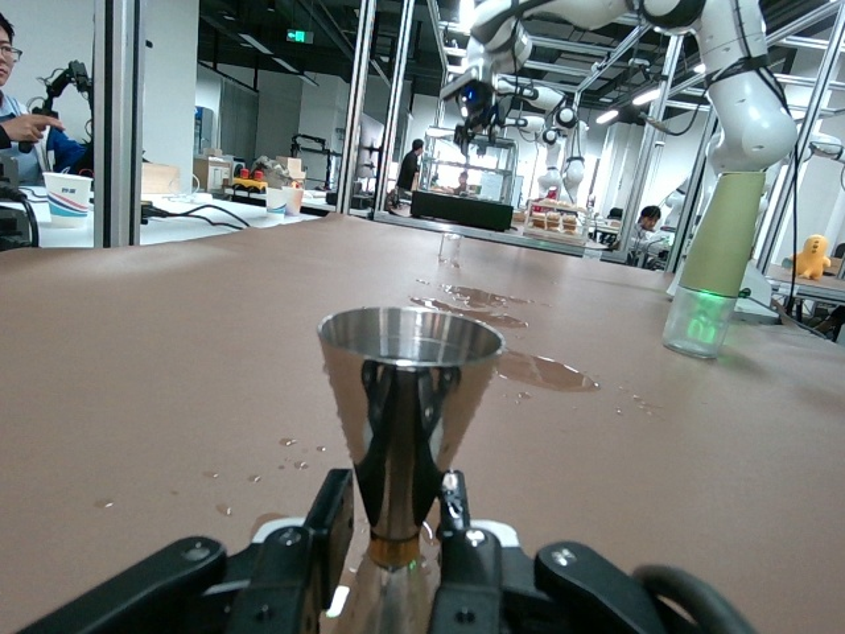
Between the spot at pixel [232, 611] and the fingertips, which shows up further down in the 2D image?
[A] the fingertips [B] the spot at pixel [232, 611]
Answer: B
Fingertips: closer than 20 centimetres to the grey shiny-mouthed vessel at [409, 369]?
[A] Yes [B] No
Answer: A
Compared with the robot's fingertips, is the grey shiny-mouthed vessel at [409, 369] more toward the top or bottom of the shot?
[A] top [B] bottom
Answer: A
